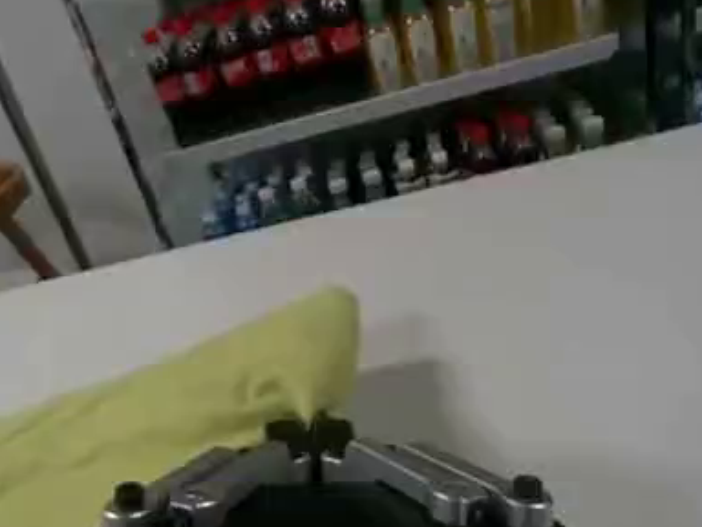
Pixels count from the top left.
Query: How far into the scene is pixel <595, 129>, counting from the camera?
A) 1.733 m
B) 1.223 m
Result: B
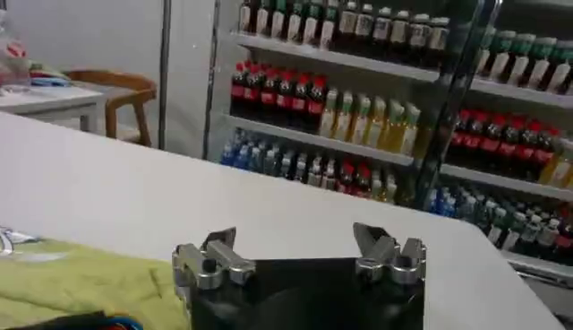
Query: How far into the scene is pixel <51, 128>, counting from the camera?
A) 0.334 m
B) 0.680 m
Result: B
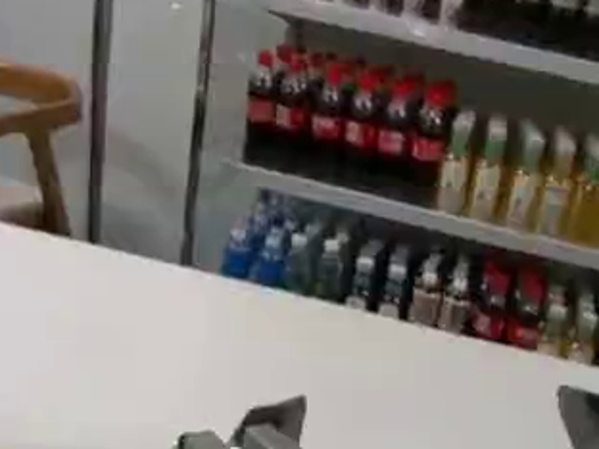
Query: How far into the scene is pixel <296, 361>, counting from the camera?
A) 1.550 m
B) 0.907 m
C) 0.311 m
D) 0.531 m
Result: D
